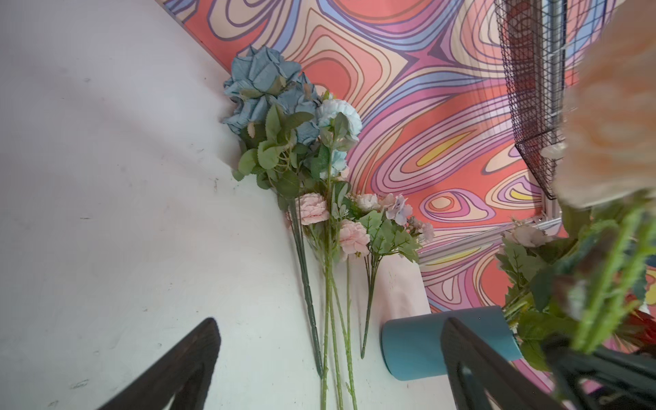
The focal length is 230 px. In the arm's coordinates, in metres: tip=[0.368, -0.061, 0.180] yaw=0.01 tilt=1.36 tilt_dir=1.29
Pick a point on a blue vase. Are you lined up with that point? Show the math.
Blue vase: pixel (411, 343)
Where the gripper would land if lowered straight down: (144, 378)
Error right in the image ≈ 0.377 m
Error up in the image ≈ 0.076 m
Image right, in the arm's axes = (cos(yaw), sin(yaw)) = (cos(0.01), sin(0.01)) = (1.000, 0.010)
Image up, in the arm's axes = (-sin(yaw), cos(yaw)) = (-0.010, 1.000)
Move = error right × image right + error up × image up = 0.377 × (1.000, 0.010) + 0.076 × (-0.010, 1.000) = (0.376, 0.080) m
Goal = tip + move = (0.368, -0.061) + (0.376, 0.080) = (0.744, 0.019) m
Length of the move = √(0.376² + 0.080²) = 0.384 m
Lined up (within 0.02 m)? 0.384 ≥ 0.02, so no
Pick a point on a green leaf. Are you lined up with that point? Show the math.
Green leaf: pixel (249, 158)
Where the gripper would land if lowered straight down: (144, 378)
Error right in the image ≈ -0.001 m
Error up in the image ≈ 0.205 m
Image right, in the arm's axes = (cos(yaw), sin(yaw)) = (cos(0.01), sin(0.01)) = (1.000, 0.010)
Image up, in the arm's axes = (-sin(yaw), cos(yaw)) = (-0.010, 1.000)
Move = error right × image right + error up × image up = -0.001 × (1.000, 0.010) + 0.205 × (-0.010, 1.000) = (-0.003, 0.205) m
Goal = tip + move = (0.368, -0.061) + (-0.003, 0.205) = (0.365, 0.144) m
Length of the move = √((-0.003)² + 0.205²) = 0.205 m
Lined up (within 0.02 m)? 0.205 ≥ 0.02, so no
